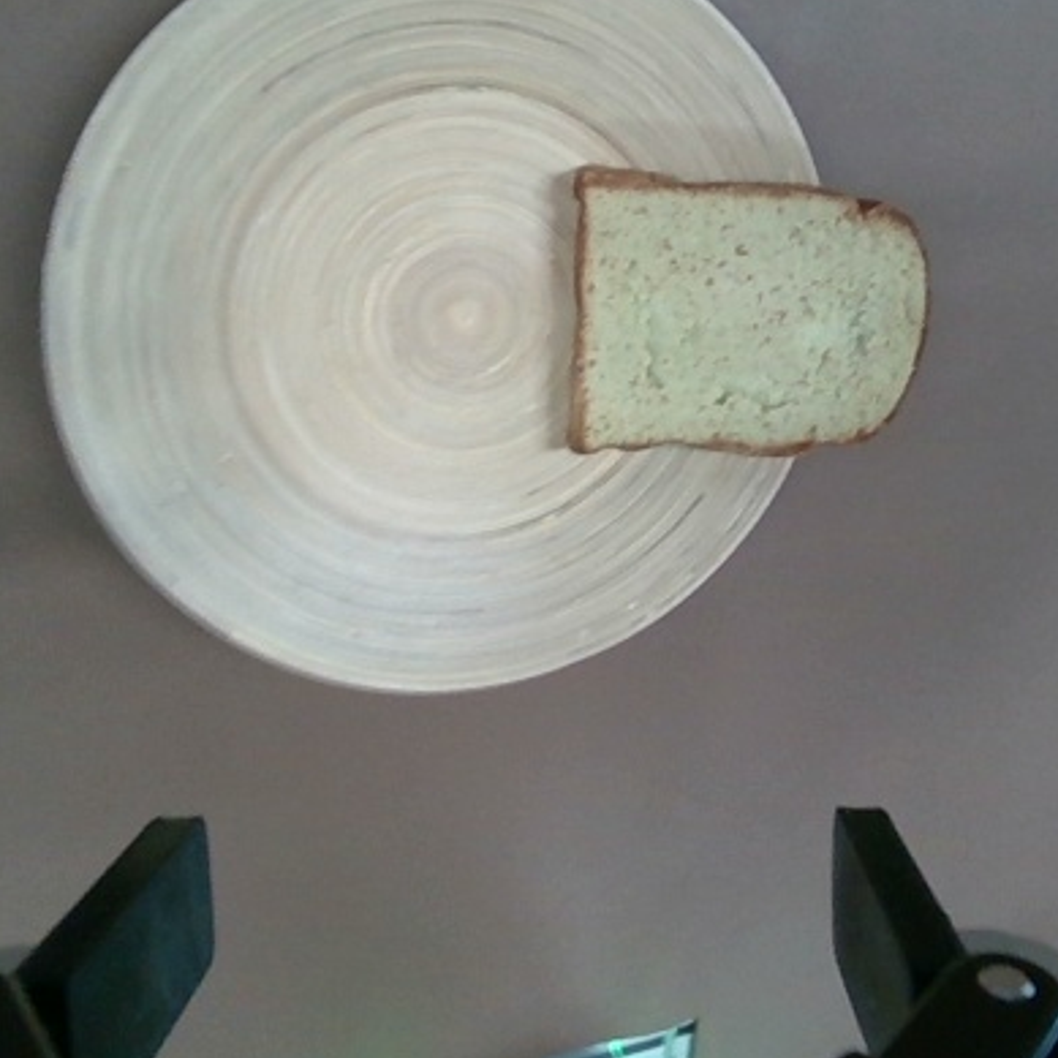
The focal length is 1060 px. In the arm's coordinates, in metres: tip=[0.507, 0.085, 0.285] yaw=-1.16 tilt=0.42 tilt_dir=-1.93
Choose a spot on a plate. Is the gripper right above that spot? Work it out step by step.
Plate: at (308, 284)
Spot straight below the gripper: (343, 345)
Gap right in the image ≈ -0.011 m
Gap up in the image ≈ 0.025 m
Image right, in the arm's axes = (cos(yaw), sin(yaw)) = (cos(-1.16), sin(-1.16)) = (0.399, -0.917)
Image up, in the arm's axes = (-sin(yaw), cos(yaw)) = (0.917, 0.399)
Move = gap right × image right + gap up × image up = -0.011 × (0.399, -0.917) + 0.025 × (0.917, 0.399) = (0.019, 0.020) m
Goal = tip + move = (0.507, 0.085) + (0.019, 0.020) = (0.526, 0.105) m
Length of the move = √(0.019² + 0.020²) = 0.028 m
Lined up (within 0.02 m)? 0.028 ≥ 0.02, so no
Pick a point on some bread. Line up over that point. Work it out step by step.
Bread: at (752, 314)
Spot straight below the gripper: (343, 345)
Gap right in the image ≈ 0.158 m
Gap up in the image ≈ 0.005 m
Image right, in the arm's axes = (cos(yaw), sin(yaw)) = (cos(-1.16), sin(-1.16)) = (0.399, -0.917)
Image up, in the arm's axes = (-sin(yaw), cos(yaw)) = (0.917, 0.399)
Move = gap right × image right + gap up × image up = 0.158 × (0.399, -0.917) + 0.005 × (0.917, 0.399) = (0.068, -0.143) m
Goal = tip + move = (0.507, 0.085) + (0.068, -0.143) = (0.575, -0.058) m
Length of the move = √(0.068² + (-0.143)²) = 0.158 m
Lined up before moving (within 0.02 m)? 0.158 ≥ 0.02, so no
